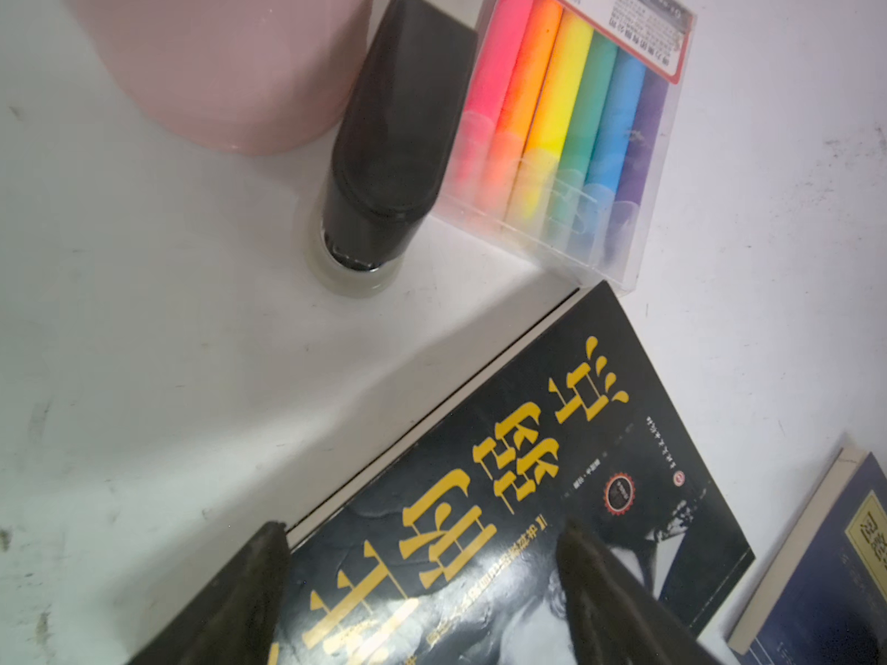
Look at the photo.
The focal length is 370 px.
Input: Left or right: which way does the book cover @ (866, 589) travel to reach the glossy black softcover book @ (422, 576) in this shot?
Output: left
Input: For the gripper to avoid the book cover @ (866, 589), is the correct image-space direction down or up?
Output: up
Input: hey, quick one: if someone slid the glossy black softcover book @ (422, 576) over to the book cover @ (866, 589), would it be getting closer to the camera or farther from it?
Output: farther
